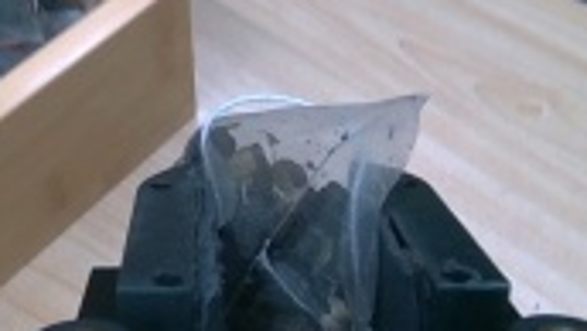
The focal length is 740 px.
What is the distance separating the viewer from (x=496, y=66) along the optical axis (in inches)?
13.04

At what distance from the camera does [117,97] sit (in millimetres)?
251

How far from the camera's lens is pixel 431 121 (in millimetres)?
311

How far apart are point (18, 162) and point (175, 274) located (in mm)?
168

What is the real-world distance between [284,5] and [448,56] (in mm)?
77

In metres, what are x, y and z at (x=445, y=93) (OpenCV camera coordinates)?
(0.063, -0.030, 0.321)

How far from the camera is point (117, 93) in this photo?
9.83 inches

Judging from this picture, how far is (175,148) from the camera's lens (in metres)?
0.29

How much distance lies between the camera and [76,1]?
266 mm

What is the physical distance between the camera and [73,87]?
22.7 cm

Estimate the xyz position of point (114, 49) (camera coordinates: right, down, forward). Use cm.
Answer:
(-5.8, -3.7, 23.3)

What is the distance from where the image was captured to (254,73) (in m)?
0.32

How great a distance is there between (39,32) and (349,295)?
0.19 metres

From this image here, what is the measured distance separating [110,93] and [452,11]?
0.575ft

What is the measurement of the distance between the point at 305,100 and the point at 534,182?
0.10 metres

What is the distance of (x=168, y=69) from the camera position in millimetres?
267

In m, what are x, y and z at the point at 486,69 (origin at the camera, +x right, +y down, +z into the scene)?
(0.082, -0.041, 0.330)
